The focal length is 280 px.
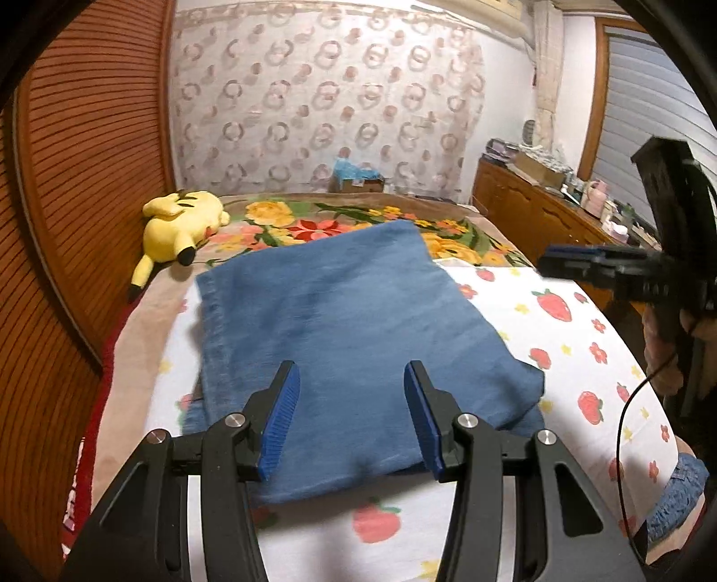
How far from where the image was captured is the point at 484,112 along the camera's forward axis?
1.601 metres

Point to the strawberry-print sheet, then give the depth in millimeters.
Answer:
[560, 340], 296 millimeters

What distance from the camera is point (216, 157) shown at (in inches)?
62.50

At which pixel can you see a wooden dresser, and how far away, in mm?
[538, 215], 1395 mm

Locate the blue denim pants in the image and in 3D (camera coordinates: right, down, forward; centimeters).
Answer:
[349,322], at (-0.1, 1.7, 24.2)

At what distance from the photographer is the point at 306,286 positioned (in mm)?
256

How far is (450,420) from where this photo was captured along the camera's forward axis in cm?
7.9

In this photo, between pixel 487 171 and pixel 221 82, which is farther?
pixel 487 171

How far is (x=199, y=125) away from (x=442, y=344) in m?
2.032

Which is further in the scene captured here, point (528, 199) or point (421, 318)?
point (528, 199)

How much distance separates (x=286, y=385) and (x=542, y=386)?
0.212 metres

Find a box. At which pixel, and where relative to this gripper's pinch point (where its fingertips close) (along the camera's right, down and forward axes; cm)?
[356, 178], offset (3.8, -85.4, 158.6)

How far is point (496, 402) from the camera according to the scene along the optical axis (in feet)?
0.602

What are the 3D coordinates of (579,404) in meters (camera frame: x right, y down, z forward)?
(0.263, 0.118, 0.221)

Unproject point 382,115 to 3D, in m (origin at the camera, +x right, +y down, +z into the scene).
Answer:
(0.215, -1.303, 1.612)

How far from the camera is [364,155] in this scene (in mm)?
1804

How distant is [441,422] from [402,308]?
0.189 m

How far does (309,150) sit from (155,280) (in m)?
1.468

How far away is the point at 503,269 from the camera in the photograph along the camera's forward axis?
41.2 centimetres

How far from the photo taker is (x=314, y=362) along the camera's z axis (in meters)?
0.206

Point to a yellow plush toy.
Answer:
(178, 223)
